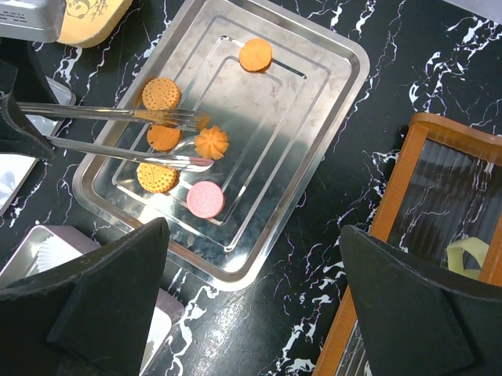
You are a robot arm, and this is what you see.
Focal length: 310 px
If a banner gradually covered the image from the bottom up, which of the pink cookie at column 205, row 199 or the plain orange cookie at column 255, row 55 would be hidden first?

the pink cookie

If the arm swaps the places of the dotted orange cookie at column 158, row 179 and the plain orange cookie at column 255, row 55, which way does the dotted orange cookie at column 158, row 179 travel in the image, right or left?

right

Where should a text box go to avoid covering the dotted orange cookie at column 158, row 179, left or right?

right

